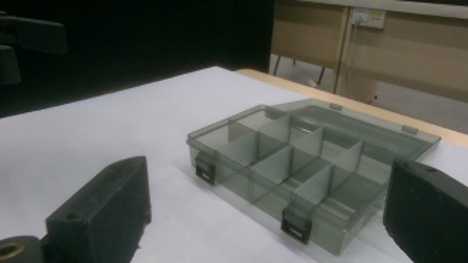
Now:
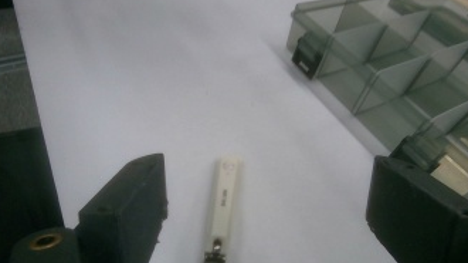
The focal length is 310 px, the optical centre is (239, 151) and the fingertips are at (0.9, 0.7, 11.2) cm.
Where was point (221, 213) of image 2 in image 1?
out of view
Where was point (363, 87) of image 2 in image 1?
[248, 182]
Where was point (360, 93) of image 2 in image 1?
[248, 187]
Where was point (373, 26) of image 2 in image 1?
[248, 135]
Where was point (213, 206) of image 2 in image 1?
out of view
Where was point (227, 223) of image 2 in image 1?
out of view
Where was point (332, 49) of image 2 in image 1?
[220, 160]
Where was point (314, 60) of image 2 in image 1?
[210, 171]
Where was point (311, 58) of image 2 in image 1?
[207, 170]
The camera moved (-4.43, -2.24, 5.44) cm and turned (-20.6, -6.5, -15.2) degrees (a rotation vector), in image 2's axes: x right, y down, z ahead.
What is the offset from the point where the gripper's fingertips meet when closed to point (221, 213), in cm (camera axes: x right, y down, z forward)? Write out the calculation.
Same point in image 1: out of view, so can't triangulate
Estimated depth ~ 17.0 cm
Right of the camera = (x - centre x) * depth / focal length = (221 - 239) * 17.0 / 310 = -1.0 cm
Down from the camera = (y - centre y) * depth / focal length = (213 - 151) * 17.0 / 310 = 3.4 cm
Offset = (right, down, depth) - fingertips = (-1.0, 3.4, 17.0) - (0.9, 0.7, 11.2) = (-1.9, 2.7, 5.8) cm
If I closed now, would that point be between the fingertips? no
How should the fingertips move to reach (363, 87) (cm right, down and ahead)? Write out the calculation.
Same point in image 1: (248, 182)
Lens distortion: small
With the camera's turn undone = (248, 182) rotated by (20.6, 6.5, 15.2) degrees = (291, 76)
Parallax in x = 291 - 363 = -72 px
Pixels from centre = 291 - 239 = 52 px
Depth = (focal length * move right - pixels from centre * move ahead) / parallax = (310 * (-4.43) - 52 * 5.44) / (-72) = (-1373.3 - 282.88) / (-72) = -1656.18 / (-72) = 23.0 cm
Right of the camera ~ 9.3 cm
Down from the camera ~ -4.8 cm
Offset = (right, down, depth) - fingertips = (9.3, -4.8, 23.0) - (0.9, 0.7, 11.2) = (8.4, -5.5, 11.8) cm
If I closed now, would that point be between the fingertips? no
